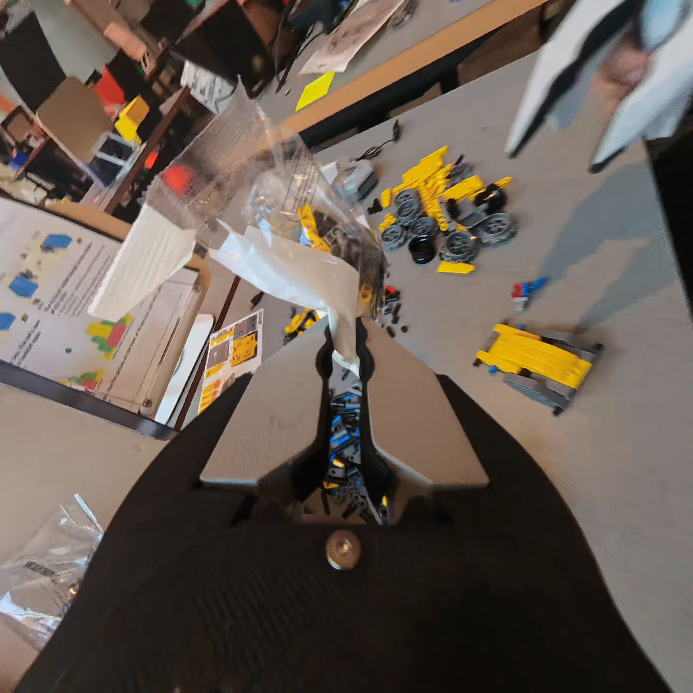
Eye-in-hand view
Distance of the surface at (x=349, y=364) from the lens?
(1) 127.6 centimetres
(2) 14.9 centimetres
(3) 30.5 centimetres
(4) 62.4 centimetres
2
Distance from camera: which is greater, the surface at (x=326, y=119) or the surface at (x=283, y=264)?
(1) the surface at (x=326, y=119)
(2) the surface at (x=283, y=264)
1
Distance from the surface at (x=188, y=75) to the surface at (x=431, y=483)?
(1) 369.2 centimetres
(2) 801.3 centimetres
1
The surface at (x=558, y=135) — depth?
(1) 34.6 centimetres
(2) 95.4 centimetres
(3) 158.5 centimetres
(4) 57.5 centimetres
1
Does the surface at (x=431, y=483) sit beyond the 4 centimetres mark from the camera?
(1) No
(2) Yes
2
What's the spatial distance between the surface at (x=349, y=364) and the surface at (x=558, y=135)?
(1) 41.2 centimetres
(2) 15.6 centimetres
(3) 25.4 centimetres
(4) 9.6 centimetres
1
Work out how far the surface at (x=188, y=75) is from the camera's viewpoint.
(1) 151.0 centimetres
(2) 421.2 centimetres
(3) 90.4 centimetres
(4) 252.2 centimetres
4
